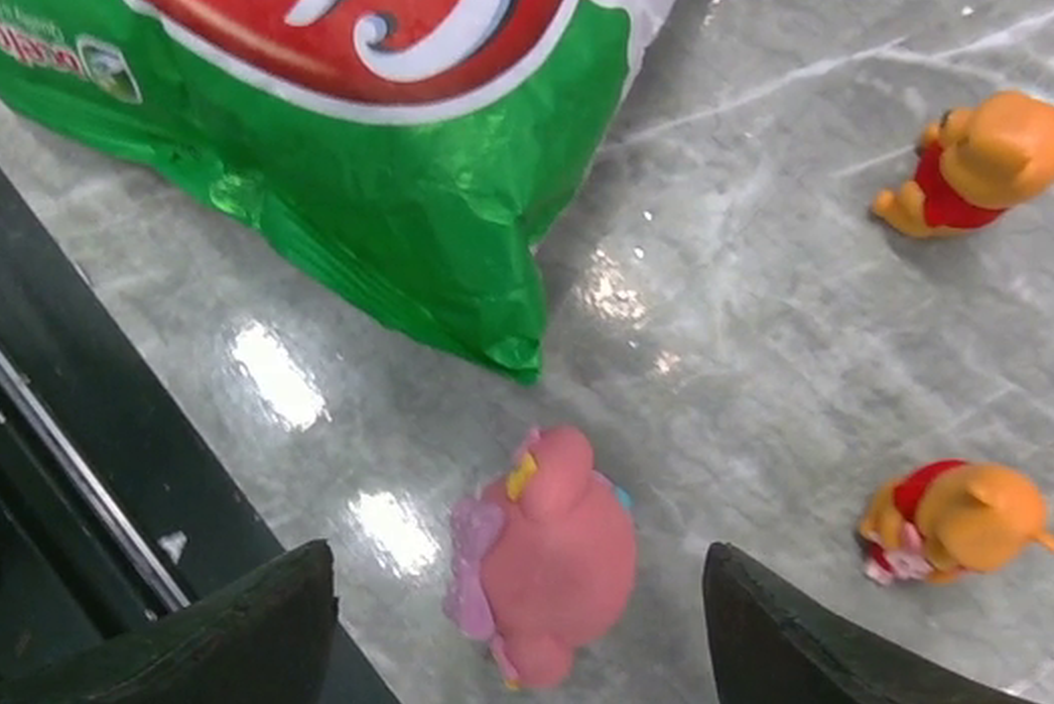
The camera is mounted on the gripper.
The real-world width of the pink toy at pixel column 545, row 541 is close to 4.6cm.
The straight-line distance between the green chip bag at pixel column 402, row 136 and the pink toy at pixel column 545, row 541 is 8.5cm.
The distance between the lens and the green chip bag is 15.0cm.
